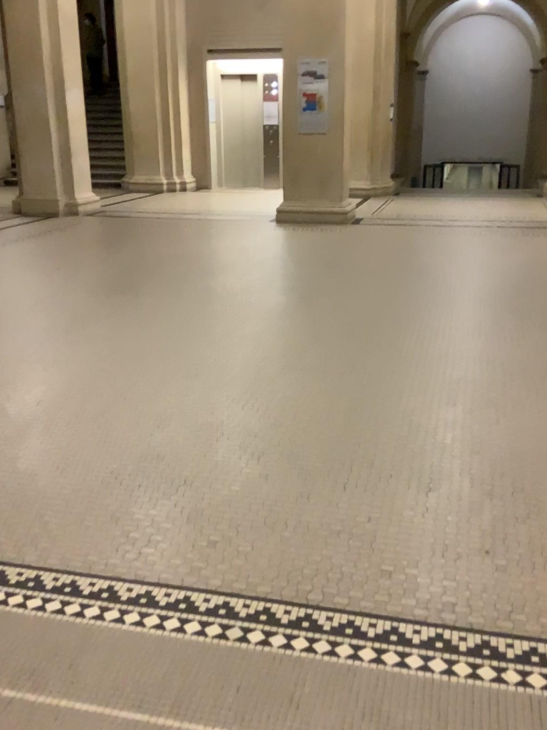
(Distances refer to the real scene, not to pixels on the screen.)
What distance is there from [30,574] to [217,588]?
0.61m

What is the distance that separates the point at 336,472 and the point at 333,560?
626mm

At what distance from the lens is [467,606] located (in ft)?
7.25

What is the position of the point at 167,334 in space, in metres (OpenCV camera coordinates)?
(-0.69, -0.20, 4.88)

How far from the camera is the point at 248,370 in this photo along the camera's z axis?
4228 mm

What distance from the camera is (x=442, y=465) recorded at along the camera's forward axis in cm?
309

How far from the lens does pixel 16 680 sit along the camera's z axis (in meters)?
1.97

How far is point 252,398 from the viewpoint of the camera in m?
3.82

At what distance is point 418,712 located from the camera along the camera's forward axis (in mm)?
1828

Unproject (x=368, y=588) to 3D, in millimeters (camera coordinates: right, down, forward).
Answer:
(293, 688, 2305)

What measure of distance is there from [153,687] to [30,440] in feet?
5.63

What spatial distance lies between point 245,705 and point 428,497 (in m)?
1.23

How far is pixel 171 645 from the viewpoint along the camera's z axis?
208 cm

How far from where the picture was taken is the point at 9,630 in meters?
2.15

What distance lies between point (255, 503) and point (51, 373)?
6.15 ft

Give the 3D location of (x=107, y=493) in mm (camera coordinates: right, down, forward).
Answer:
(-637, 495, 2906)

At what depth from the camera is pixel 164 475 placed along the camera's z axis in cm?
303
